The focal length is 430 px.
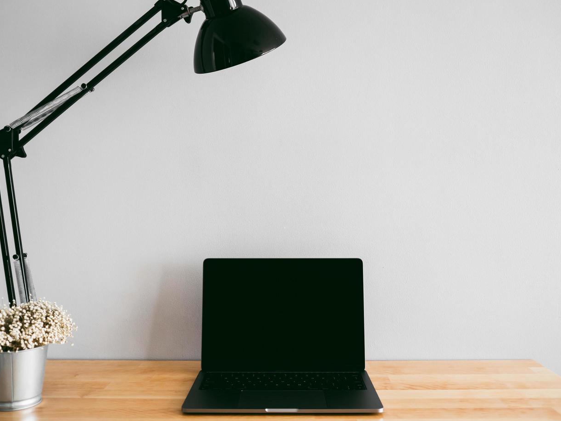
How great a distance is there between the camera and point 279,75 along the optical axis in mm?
1063

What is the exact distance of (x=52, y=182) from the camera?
1085 mm

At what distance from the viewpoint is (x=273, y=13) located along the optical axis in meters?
1.06

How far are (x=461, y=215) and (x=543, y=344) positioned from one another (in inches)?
15.5

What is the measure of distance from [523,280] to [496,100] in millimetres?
457

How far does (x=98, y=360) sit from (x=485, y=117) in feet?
3.76

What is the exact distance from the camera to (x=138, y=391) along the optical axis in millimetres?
894

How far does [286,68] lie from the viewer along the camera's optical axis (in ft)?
3.48

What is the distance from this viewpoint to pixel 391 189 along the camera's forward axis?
1069mm

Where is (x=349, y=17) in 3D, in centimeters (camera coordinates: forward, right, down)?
(105, 17, -48)

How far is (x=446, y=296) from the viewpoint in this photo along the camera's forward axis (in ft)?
3.54

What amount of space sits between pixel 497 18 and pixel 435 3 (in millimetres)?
157

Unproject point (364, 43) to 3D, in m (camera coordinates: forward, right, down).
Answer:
(1.06, 0.21, -0.41)

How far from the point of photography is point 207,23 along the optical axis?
801 millimetres

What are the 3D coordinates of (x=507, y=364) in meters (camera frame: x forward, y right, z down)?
(1.04, 0.55, 0.37)

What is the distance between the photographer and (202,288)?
1068 mm

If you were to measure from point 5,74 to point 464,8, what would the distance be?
1.16 metres

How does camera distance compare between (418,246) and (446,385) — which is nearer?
(446,385)

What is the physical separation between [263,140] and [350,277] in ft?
1.30
